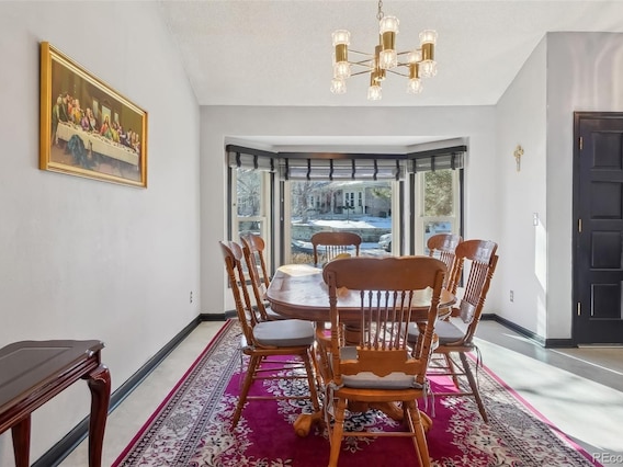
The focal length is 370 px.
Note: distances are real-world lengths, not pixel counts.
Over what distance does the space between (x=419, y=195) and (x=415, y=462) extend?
142 inches

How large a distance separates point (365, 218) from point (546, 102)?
2437 mm

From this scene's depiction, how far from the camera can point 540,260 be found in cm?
346

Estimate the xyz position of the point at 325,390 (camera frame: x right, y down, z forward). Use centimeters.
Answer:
(6, 73, 174)

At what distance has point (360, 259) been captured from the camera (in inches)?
55.5

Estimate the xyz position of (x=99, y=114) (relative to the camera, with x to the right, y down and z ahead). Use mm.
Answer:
(-1244, -698, 2201)

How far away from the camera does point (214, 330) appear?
3941 mm

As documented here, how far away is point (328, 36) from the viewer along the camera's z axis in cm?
344

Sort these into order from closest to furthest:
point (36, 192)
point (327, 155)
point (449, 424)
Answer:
point (36, 192) < point (449, 424) < point (327, 155)

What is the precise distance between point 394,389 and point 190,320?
286 cm

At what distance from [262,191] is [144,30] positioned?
2369mm

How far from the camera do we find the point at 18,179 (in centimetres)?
158

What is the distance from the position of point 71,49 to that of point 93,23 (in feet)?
0.98

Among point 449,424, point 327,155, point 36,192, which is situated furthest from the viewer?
point 327,155

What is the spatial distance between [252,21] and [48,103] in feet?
6.82

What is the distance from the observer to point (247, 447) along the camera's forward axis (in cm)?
189

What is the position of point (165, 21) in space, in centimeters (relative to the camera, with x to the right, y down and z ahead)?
(-125, -182, 321)

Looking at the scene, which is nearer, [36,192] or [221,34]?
[36,192]

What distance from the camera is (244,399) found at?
82.6 inches

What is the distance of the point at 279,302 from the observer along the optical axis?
1.90m

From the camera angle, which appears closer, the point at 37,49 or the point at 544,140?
the point at 37,49

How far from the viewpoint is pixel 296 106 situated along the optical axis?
425 cm

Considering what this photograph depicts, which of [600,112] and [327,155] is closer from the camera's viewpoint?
[600,112]
